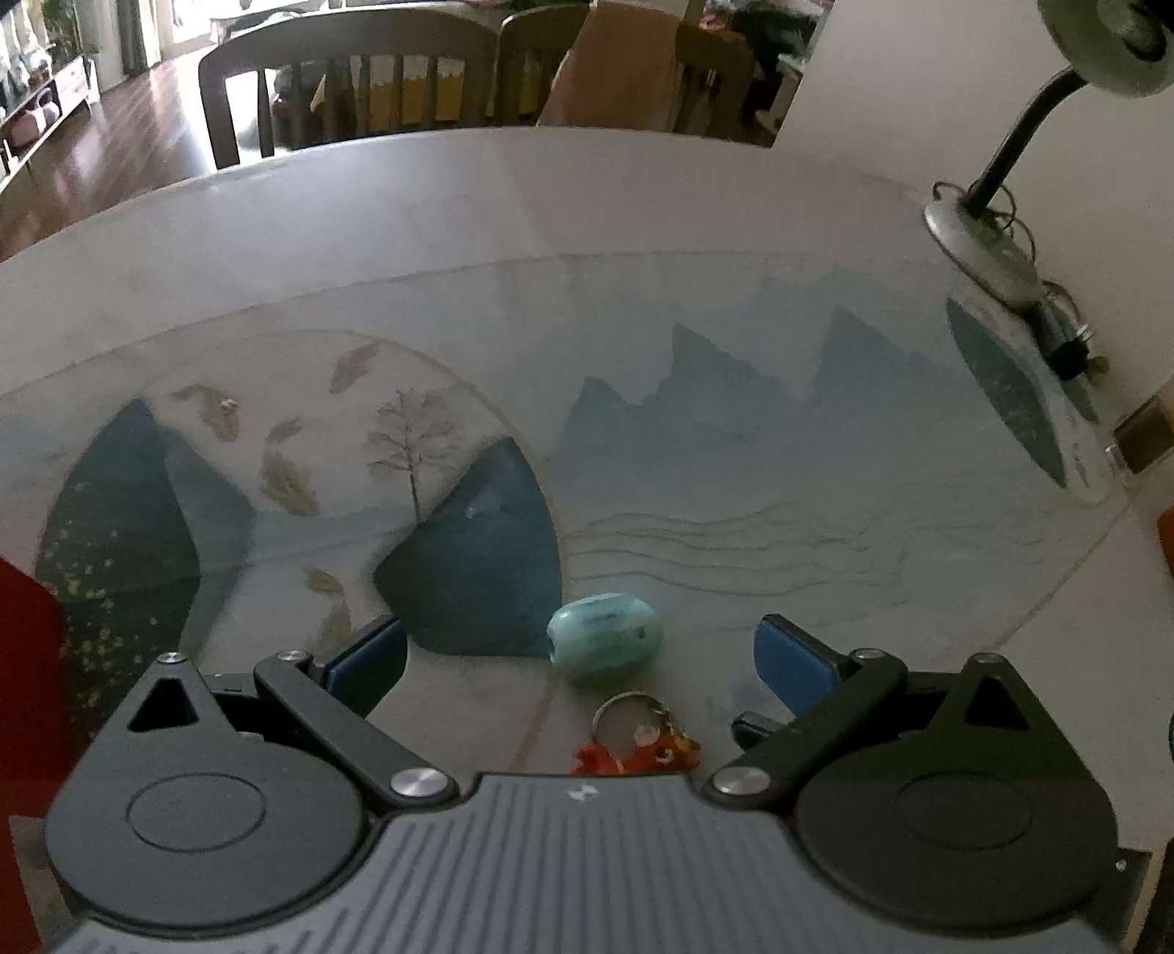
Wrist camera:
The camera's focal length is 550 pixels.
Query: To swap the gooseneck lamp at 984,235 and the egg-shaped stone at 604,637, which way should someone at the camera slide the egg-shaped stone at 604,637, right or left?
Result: Right
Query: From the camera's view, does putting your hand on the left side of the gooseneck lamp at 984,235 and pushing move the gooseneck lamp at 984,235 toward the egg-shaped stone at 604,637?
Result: No
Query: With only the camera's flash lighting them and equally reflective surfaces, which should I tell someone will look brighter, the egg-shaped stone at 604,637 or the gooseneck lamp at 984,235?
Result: The egg-shaped stone
